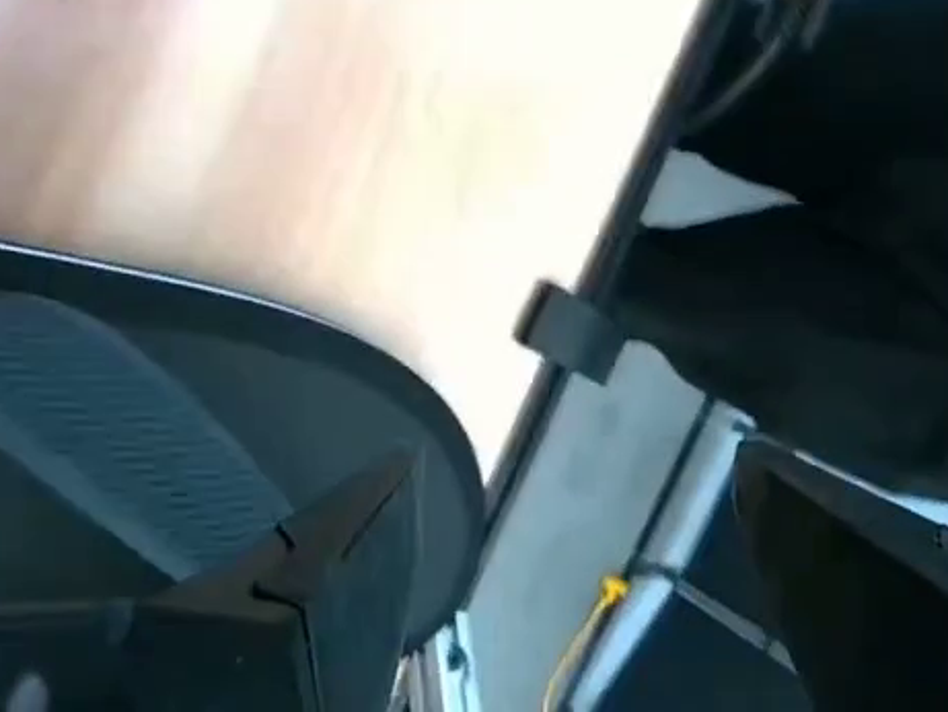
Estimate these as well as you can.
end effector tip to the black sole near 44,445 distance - 3.4 inches
